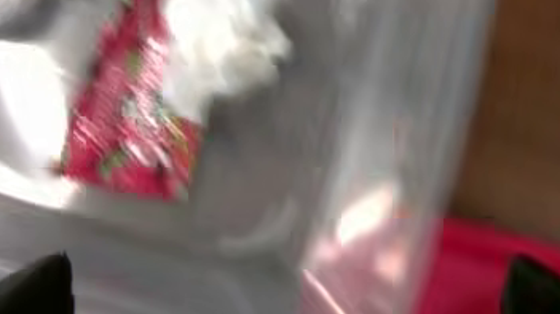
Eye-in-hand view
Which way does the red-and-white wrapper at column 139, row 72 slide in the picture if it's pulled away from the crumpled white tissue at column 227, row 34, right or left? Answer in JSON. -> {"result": "left"}
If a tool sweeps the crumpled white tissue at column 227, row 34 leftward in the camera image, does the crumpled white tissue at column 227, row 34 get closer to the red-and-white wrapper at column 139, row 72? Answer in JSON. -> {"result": "yes"}
